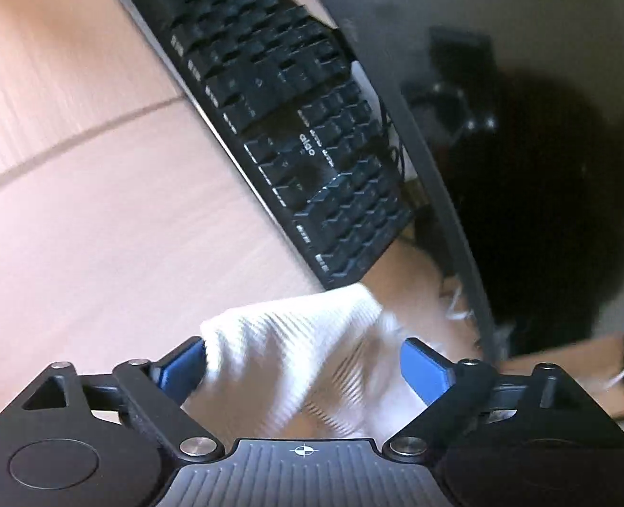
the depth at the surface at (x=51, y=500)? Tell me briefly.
3.6 cm or so.
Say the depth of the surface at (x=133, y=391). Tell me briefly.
Somewhere near 7.8 cm.
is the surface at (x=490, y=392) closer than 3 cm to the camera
No.
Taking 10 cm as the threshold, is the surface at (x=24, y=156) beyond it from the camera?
Yes.
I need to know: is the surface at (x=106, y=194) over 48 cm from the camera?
No.
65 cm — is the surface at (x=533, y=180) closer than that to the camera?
Yes.
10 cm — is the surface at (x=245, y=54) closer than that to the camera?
No.
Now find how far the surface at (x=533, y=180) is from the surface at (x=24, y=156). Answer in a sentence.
The distance is about 37.3 cm.
